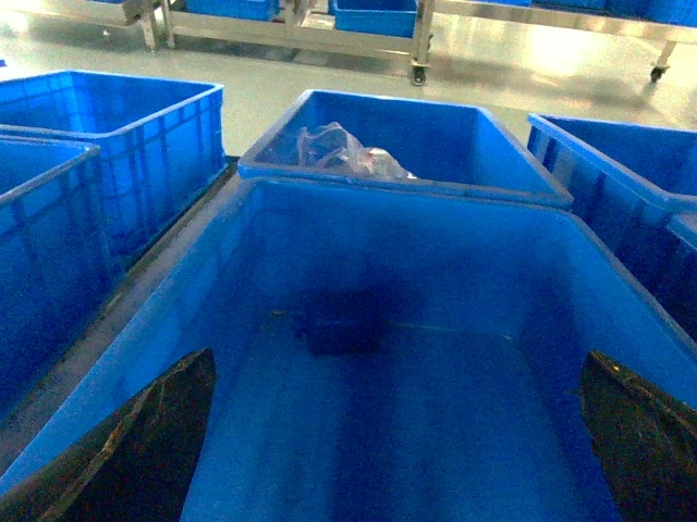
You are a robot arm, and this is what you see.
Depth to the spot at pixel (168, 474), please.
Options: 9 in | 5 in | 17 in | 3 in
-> 3 in
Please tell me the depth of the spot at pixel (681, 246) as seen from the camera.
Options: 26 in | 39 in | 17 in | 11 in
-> 17 in
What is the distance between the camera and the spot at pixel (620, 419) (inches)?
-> 3 in.
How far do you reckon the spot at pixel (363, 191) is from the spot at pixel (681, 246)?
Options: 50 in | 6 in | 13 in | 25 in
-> 13 in
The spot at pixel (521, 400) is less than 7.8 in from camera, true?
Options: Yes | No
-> No
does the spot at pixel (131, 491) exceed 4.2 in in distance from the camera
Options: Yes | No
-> No
